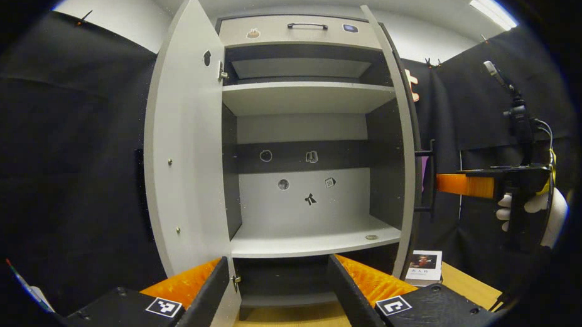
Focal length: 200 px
the spot at [296, 61] / the cabinet seen at [310, 36] distance: 5 in.
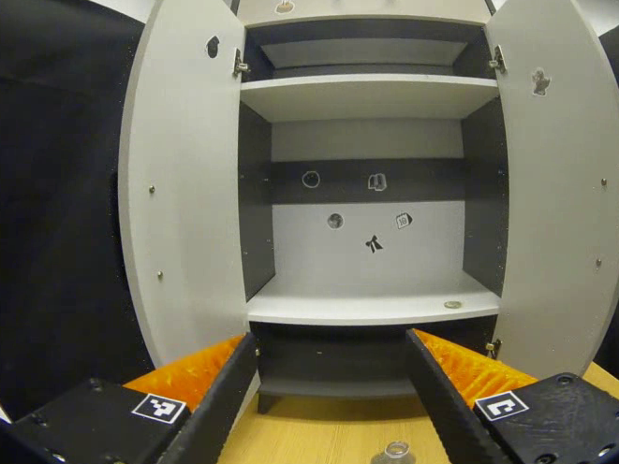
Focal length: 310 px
the spot at [219, 10] / the spot at [251, 289] distance: 22 in.
